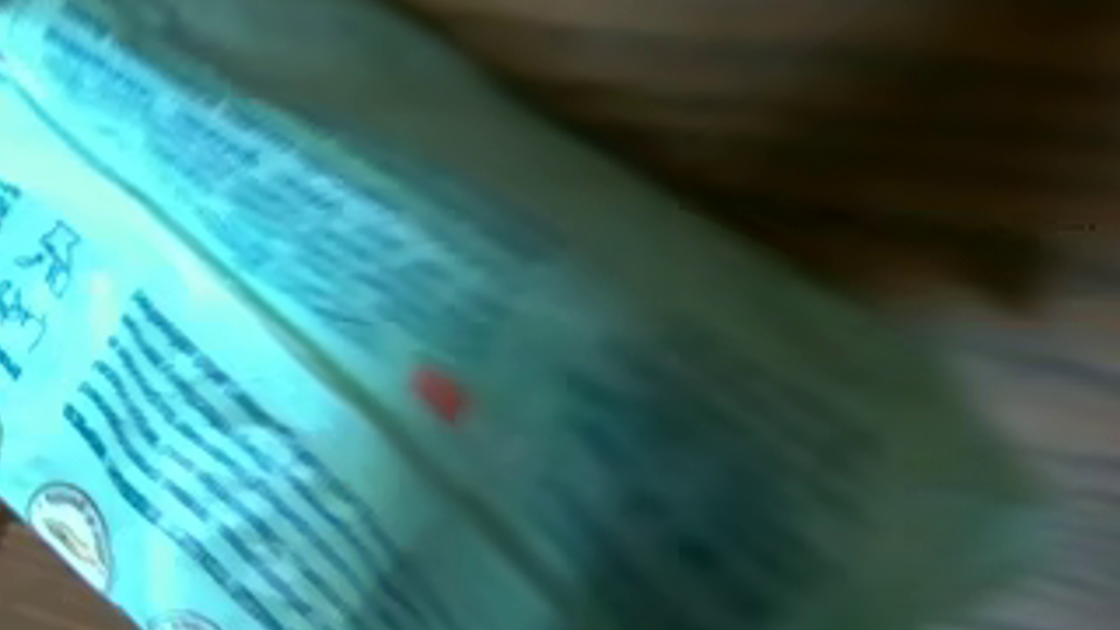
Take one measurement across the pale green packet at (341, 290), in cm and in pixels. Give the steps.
True span ≈ 6.2 cm
Edges: (134, 614), (479, 75)
Span in pixels = √((479 − 134)² + (614 − 75)²) = 640 px
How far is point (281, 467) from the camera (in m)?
0.10
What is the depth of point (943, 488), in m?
0.10
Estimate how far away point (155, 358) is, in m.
0.11
